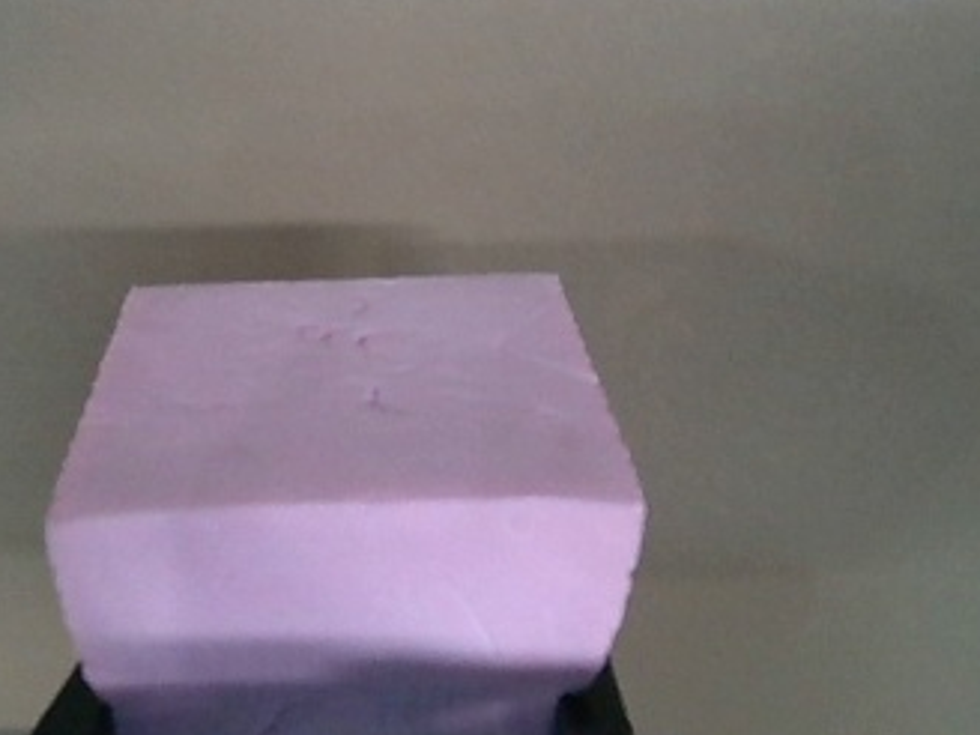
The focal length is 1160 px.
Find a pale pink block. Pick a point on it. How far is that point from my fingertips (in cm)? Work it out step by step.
Where the fingertips would meet: at (352, 717), depth ≈ 16.4 cm
Pale pink block: at (345, 533), depth ≈ 11.8 cm
Forward = object depth − fingertip depth = 11.8 − 16.4 = -4.6 cm
Right of the fingertips ≈ 0.2 cm
Down from the fingertips ≈ -3.6 cm
Distance = √(forward² + right² + down²) = √((-4.6)² + 0.2² + (-3.6)²) = 5.8 cm
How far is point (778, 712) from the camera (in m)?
0.281
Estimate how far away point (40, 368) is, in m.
0.238
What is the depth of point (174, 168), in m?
0.219
